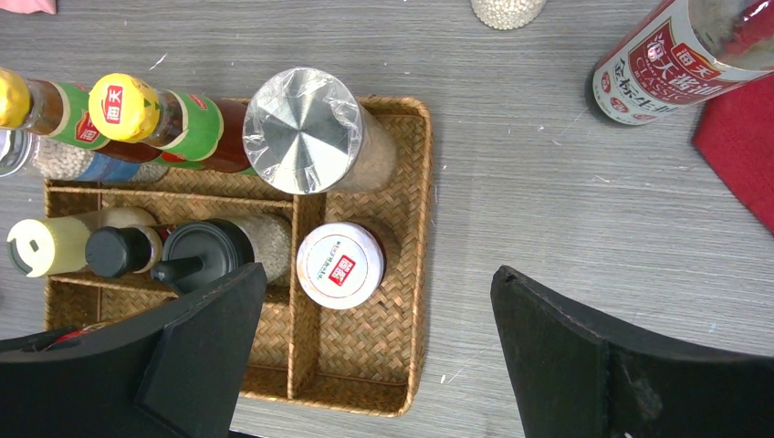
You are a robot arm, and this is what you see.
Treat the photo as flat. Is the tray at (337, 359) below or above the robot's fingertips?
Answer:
below
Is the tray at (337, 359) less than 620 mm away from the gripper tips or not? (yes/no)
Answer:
yes
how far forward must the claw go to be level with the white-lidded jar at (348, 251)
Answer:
0.079 m
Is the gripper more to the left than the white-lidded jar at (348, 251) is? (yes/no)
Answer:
no
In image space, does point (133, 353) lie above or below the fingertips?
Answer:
below
